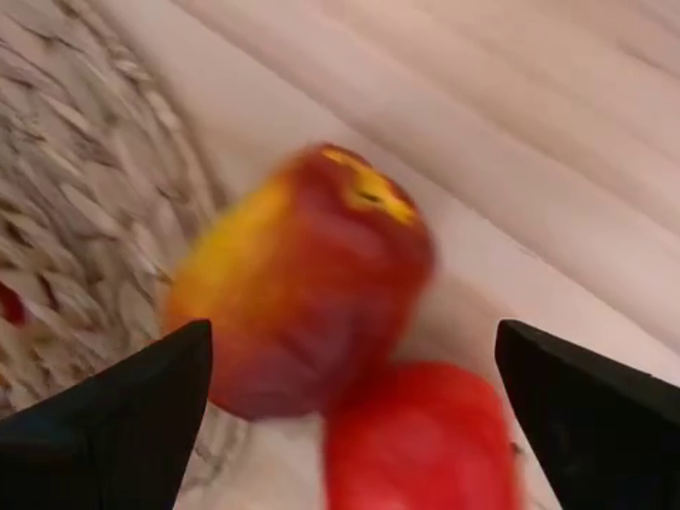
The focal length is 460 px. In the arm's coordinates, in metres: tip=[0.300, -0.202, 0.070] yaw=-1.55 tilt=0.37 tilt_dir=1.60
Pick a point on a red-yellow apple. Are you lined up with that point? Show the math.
Red-yellow apple: at (292, 284)
Going straight down, the gripper lands at: (382, 301)
Offset right in the picture: about -0.023 m
Offset up in the picture: about 0.005 m
Picture right, in the arm's axes = (cos(yaw), sin(yaw)) = (cos(-1.55), sin(-1.55)) = (0.021, -1.000)
Picture up, in the arm's axes = (-sin(yaw), cos(yaw)) = (1.000, 0.021)
Move = offset right * picture right + offset up * picture up = -0.023 * (0.021, -1.000) + 0.005 * (1.000, 0.021) = (0.005, 0.023) m
Goal = tip + move = (0.300, -0.202) + (0.005, 0.023) = (0.305, -0.179) m
Length of the move = sqrt(0.005^2 + 0.023^2) = 0.024 m
Lined up (within 0.02 m)? 0.024 >= 0.02, so no
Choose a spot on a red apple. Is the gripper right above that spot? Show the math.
Red apple: at (425, 442)
Going straight down, the gripper lands at: (382, 301)
Offset right in the picture: about 0.015 m
Offset up in the picture: about -0.044 m
Picture right, in the arm's axes = (cos(yaw), sin(yaw)) = (cos(-1.55), sin(-1.55)) = (0.021, -1.000)
Picture up, in the arm's axes = (-sin(yaw), cos(yaw)) = (1.000, 0.021)
Move = offset right * picture right + offset up * picture up = 0.015 * (0.021, -1.000) + (-0.044) * (1.000, 0.021) = (-0.044, -0.016) m
Goal = tip + move = (0.300, -0.202) + (-0.044, -0.016) = (0.256, -0.218) m
Length of the move = sqrt((-0.044)^2 + (-0.016)^2) = 0.047 m
Lined up (within 0.02 m)? 0.047 >= 0.02, so no
